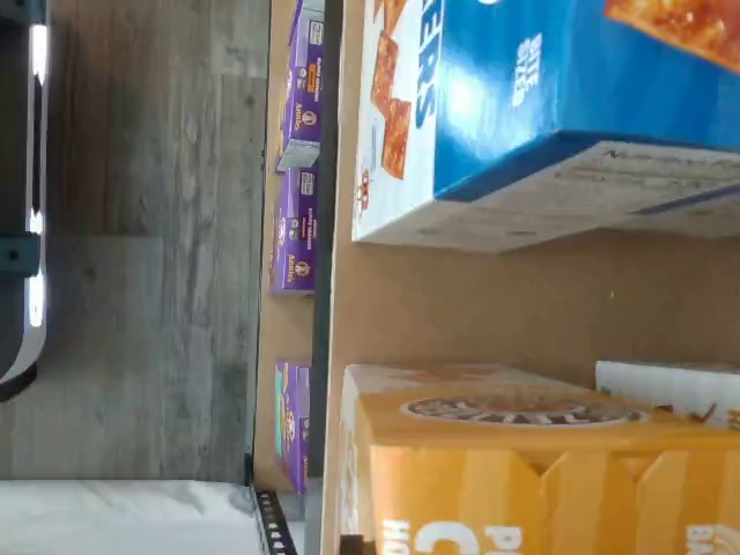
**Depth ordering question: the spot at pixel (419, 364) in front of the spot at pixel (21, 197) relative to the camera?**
yes

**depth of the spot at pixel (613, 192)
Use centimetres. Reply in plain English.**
Looks like 18.2 centimetres.

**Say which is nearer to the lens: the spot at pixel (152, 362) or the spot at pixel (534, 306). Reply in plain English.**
The spot at pixel (534, 306) is nearer.

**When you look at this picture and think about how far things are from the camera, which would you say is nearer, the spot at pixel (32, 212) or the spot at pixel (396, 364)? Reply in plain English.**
The spot at pixel (396, 364).

